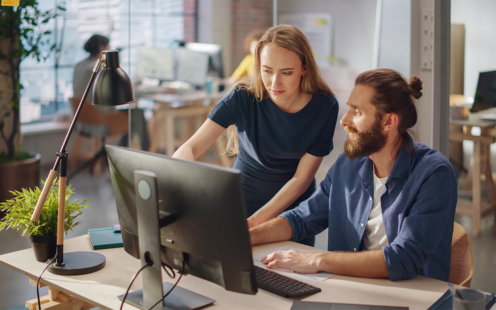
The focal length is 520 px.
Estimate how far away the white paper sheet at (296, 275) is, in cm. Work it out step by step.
Edge pixels: (262, 252), (333, 275)
True size ≈ 23.3 cm
Size in pixels = √((333 − 262)² + (275 − 252)²) = 75 px
Depth = focal length × true size ÷ size in pixels = 520 × 23.3 ÷ 75 = 161.5 cm
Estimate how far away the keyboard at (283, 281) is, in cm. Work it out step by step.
Edge pixels: (254, 268), (320, 291)
True size ≈ 20.5 cm
Size in pixels = √((320 − 254)² + (291 − 268)²) = 70 px
Depth = focal length × true size ÷ size in pixels = 520 × 20.5 ÷ 70 = 152.3 cm
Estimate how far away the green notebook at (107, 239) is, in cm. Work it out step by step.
Edge pixels: (89, 239), (121, 236)
True size ≈ 11.8 cm
Size in pixels = √((121 − 89)² + (239 − 236)²) = 32 px
Depth = focal length × true size ÷ size in pixels = 520 × 11.8 ÷ 32 = 191.8 cm
